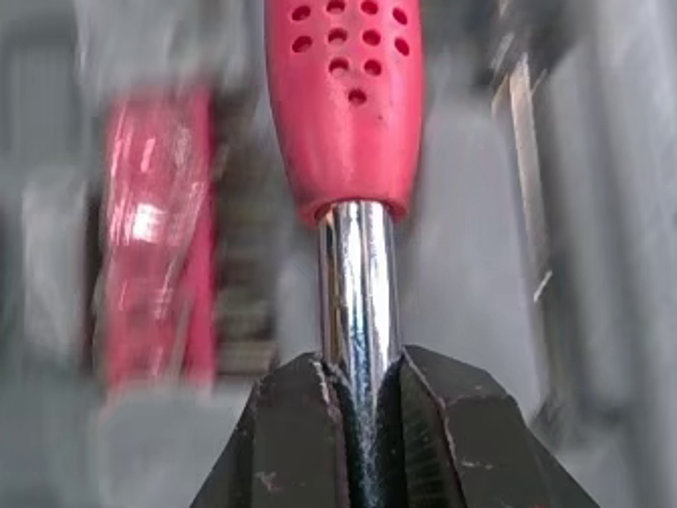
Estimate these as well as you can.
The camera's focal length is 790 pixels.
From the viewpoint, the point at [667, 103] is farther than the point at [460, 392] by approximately 42 mm.
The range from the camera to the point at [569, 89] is 126 mm.
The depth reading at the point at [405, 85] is 107 mm.
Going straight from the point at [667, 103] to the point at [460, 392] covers 67 mm.
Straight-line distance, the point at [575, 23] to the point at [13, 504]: 115 mm.
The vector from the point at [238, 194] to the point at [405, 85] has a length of 33 mm.
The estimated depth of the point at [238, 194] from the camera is 125 mm.
